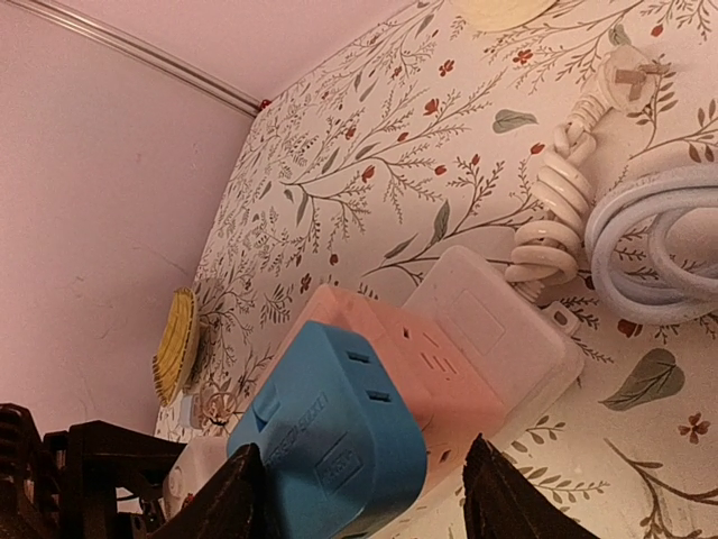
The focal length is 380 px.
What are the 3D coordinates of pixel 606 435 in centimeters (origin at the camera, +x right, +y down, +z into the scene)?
(9.3, 6.4, 11.6)

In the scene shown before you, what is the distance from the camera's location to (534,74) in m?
0.198

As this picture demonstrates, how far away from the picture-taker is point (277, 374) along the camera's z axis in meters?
0.102

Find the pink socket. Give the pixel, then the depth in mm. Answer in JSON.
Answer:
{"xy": [417, 362], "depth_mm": 115}

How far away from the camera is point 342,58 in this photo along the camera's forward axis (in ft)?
1.467

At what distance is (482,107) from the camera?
0.225m

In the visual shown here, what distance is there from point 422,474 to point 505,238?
14.0cm

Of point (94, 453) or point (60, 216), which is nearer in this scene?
point (94, 453)

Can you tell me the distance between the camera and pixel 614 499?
0.337 ft

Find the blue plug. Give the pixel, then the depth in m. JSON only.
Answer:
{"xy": [331, 438], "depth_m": 0.077}

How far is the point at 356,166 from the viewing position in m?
0.323

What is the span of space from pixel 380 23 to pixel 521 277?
0.407m

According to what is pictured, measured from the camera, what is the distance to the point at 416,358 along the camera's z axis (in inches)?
4.59

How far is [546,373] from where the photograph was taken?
11.9cm

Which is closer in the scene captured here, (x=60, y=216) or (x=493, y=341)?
(x=493, y=341)

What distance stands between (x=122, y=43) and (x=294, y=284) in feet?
2.067

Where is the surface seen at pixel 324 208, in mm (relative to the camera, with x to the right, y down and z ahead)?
(-32, -53, 340)

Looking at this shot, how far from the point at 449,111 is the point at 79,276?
651 millimetres

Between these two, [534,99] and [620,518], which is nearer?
[620,518]
